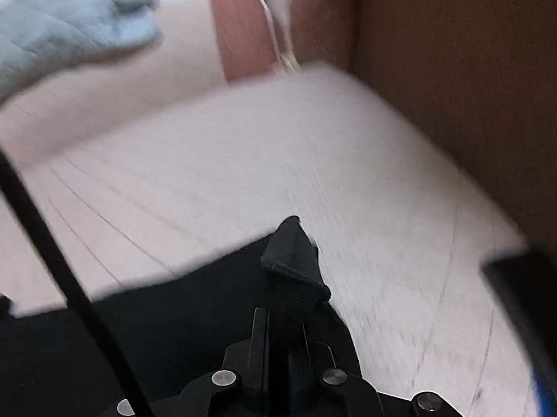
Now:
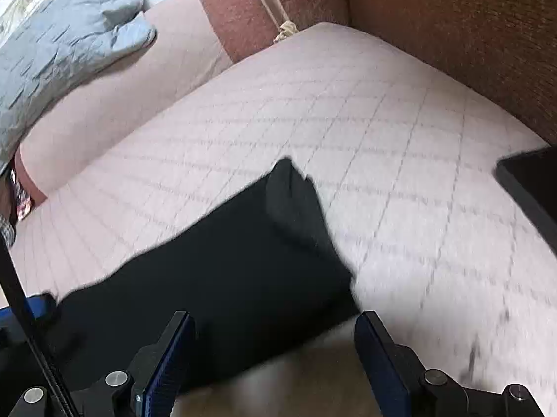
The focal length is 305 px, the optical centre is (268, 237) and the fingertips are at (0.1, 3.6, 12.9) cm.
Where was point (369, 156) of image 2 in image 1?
[369, 230]
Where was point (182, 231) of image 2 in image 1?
[178, 272]
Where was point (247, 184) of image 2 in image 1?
[247, 234]
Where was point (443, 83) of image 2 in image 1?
[439, 163]
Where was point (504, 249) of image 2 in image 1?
[481, 340]
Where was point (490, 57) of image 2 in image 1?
[488, 148]
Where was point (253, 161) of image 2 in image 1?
[248, 206]
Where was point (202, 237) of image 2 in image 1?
[203, 281]
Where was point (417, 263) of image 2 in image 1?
[410, 343]
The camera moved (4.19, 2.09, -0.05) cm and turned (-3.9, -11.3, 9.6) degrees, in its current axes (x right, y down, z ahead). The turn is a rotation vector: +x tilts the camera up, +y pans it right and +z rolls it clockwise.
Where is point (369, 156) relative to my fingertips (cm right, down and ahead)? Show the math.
Same point in image 1: (369, 230)
Lens distortion: small
Corrected for the turn = (369, 230) rotated by (3.9, 11.3, -9.6) degrees = (437, 184)
Shift in x = 437 - 369 = 68 px
Pixels from centre = 437 - 268 = 169 px
Depth = (focal length * move right - pixels from centre * move ahead) / shift = (305 * 4.19 - 169 * (-0.05)) / 68 = (1277.95 - (-8.45)) / 68 = 1286.4 / 68 = 18.9 cm
Right of the camera ~ 6.7 cm
Down from the camera ~ -5.4 cm
From the fingertips = (right, down, depth) - fingertips = (6.7, -5.4, 18.9) - (0.1, 3.6, 12.9) = (6.6, -9.0, 6.0) cm
Would the fingertips close on that exact spot? no
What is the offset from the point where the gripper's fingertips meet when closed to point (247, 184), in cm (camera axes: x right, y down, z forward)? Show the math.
Same point in image 1: (247, 234)
Lens distortion: small
Corrected for the turn = (247, 234) rotated by (3.9, 11.3, -9.6) degrees = (305, 212)
Shift in x = 305 - 247 = 58 px
Pixels from centre = 305 - 268 = 37 px
Depth = (focal length * move right - pixels from centre * move ahead) / shift = (305 * 4.19 - 37 * (-0.05)) / 58 = (1277.95 - (-1.85)) / 58 = 1279.8 / 58 = 22.1 cm
Right of the camera = (x - centre x) * depth / focal length = (247 - 268) * 22.1 / 305 = -1.5 cm
Down from the camera = (y - centre y) * depth / focal length = (184 - 237) * 22.1 / 305 = -3.8 cm
From the fingertips = (right, down, depth) - fingertips = (-1.5, -3.8, 22.1) - (0.1, 3.6, 12.9) = (-1.6, -7.4, 9.2) cm
Would the fingertips close on that exact spot? no
